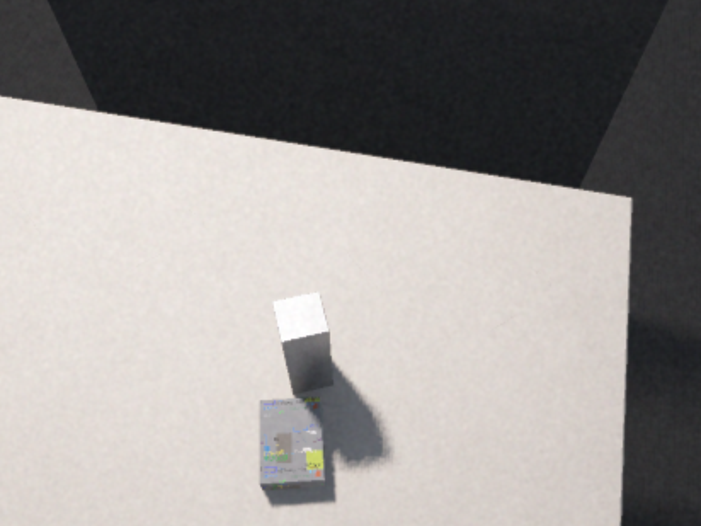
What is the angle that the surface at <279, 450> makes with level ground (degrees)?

~0 degrees.

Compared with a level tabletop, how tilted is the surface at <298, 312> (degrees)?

~0 degrees.

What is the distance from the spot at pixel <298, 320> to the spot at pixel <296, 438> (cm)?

~13 cm.

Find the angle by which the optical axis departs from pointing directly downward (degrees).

~29 degrees.

